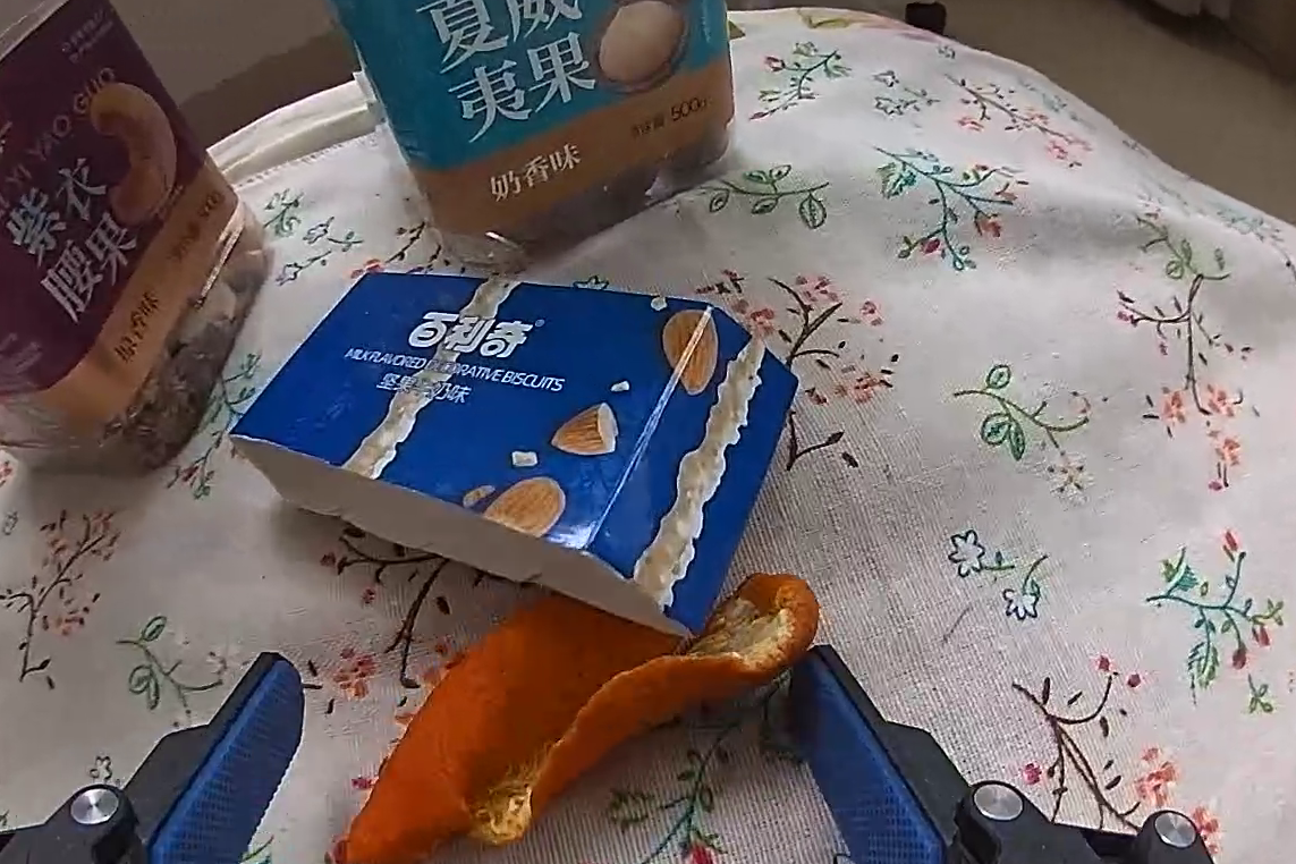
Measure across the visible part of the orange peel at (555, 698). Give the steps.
Actual span ≈ 2.8 cm
Endpoints: (505, 619), (596, 764)
Apparent span = sqrt((596 - 505)^2 + (764 - 619)^2) = 171 px
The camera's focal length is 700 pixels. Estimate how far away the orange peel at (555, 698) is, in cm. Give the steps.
Distance from the camera = focal length * actual span / apparent span = 700 * 2.8 / 171 = 11.5 cm
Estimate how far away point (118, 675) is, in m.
0.14
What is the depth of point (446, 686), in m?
0.11
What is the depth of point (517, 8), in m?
0.12
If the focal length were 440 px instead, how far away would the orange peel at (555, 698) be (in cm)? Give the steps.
Distance from the camera = focal length * actual span / apparent span = 440 * 2.8 / 171 = 7.2 cm
